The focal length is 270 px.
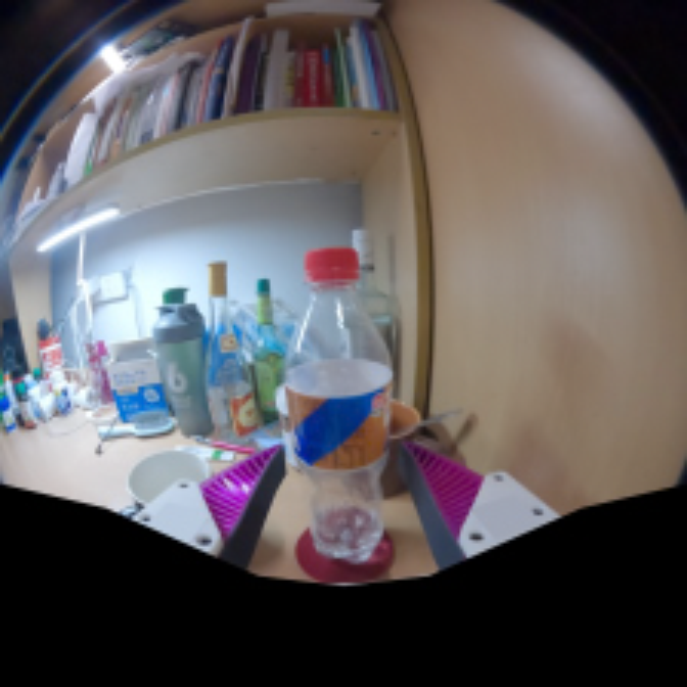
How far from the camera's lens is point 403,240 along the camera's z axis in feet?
1.098

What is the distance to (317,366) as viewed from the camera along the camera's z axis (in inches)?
4.52

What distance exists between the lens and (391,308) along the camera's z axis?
0.377 meters

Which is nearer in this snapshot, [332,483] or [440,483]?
[440,483]

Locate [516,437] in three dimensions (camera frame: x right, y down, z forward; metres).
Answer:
(0.138, 0.076, 0.172)

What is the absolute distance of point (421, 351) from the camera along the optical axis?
326mm

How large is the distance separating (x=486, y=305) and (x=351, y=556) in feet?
0.769

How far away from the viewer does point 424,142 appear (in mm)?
258

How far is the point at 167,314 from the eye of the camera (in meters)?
0.364

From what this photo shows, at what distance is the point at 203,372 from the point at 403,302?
1.099 feet

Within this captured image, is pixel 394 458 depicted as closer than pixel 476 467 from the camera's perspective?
No

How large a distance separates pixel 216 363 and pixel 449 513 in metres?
0.386

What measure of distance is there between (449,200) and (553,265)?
155mm

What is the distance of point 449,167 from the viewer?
0.740 feet

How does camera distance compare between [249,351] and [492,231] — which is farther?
[249,351]

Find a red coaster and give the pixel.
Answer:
(341, 571)

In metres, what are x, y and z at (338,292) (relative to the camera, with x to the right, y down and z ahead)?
(-0.003, -0.023, 0.125)

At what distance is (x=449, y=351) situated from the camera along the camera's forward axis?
11.09 inches
